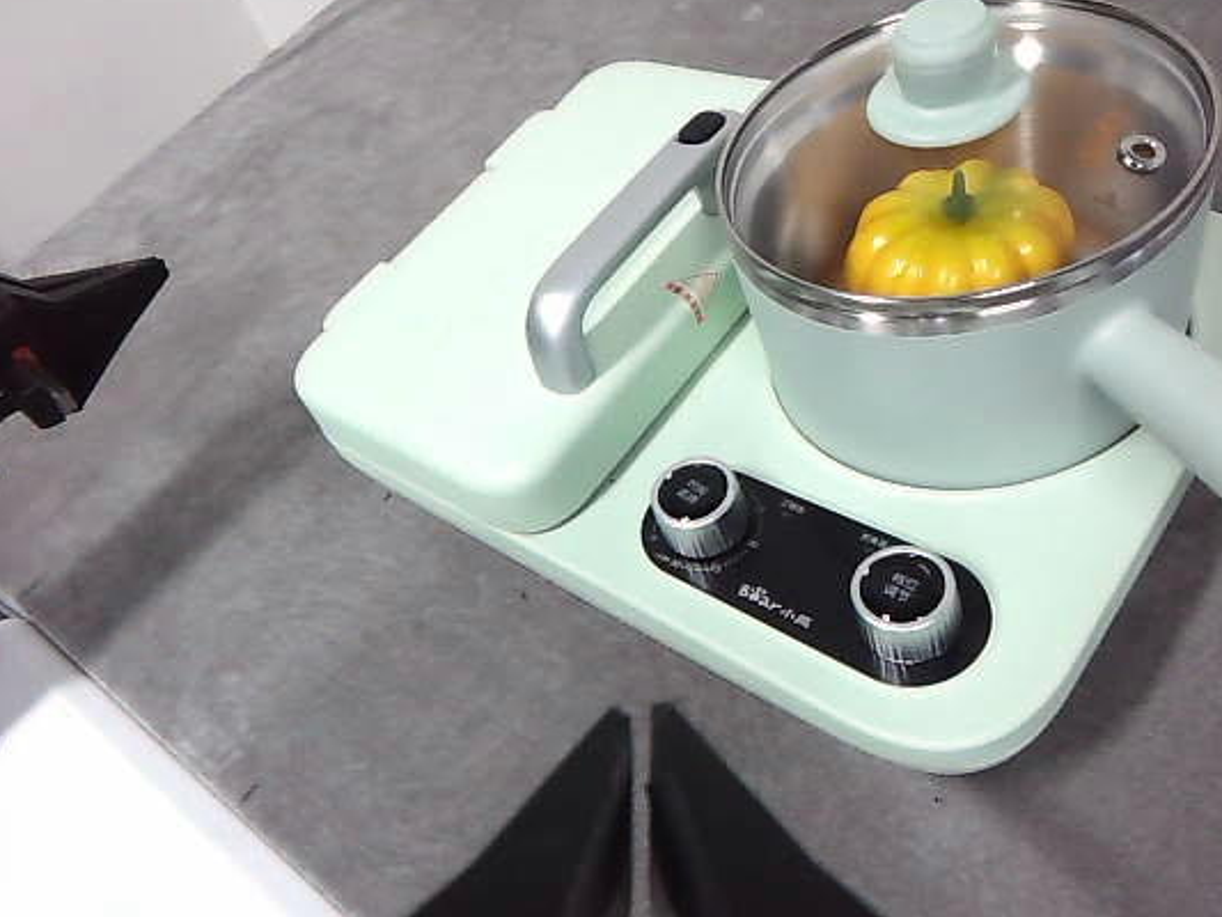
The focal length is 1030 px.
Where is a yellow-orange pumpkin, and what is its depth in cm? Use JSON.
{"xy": [957, 230], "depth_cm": 35.8}
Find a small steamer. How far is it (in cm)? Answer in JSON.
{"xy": [987, 361], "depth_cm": 31.5}
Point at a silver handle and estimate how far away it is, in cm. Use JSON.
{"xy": [604, 267], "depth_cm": 39.3}
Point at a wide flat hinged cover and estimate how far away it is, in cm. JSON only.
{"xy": [494, 349], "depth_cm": 43.6}
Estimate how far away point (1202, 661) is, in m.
0.361
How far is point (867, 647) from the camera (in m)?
0.339
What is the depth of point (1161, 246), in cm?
30.1
